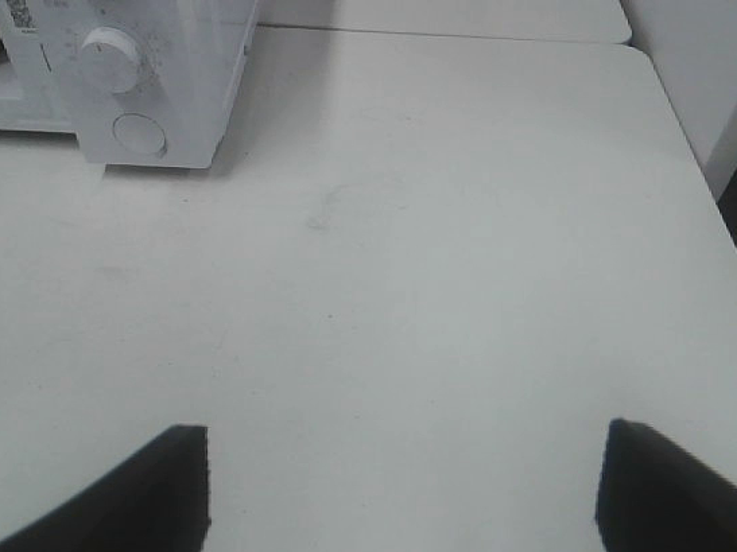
To face the microwave at (138, 77) head-on, the hand should translate 0.164 m to the left and 0.048 m up.
The remaining forward travel before the fingers are even with the microwave at (138, 77) is 0.360 m.
